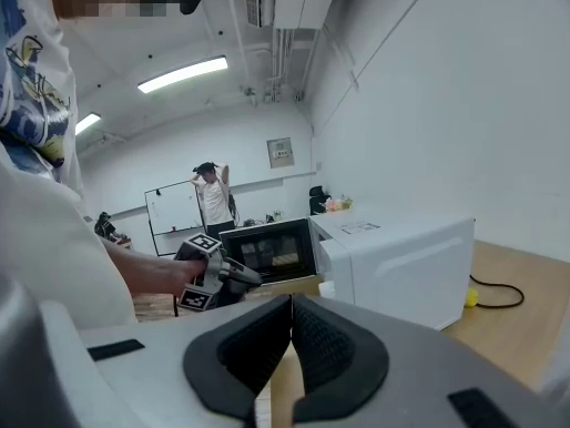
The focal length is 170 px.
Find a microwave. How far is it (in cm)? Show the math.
Pixel: (277, 251)
Opposite edges: (263, 225), (273, 282)
Size in the image = √((273 - 263)² + (282 - 225)²) = 58 px
Physical size ≈ 22.7 cm
Depth = focal length · physical size / size in the image = 170 · 22.7 / 58 = 66.5 cm
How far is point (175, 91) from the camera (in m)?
2.099
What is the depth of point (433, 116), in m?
0.720
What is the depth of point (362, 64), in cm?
115.4
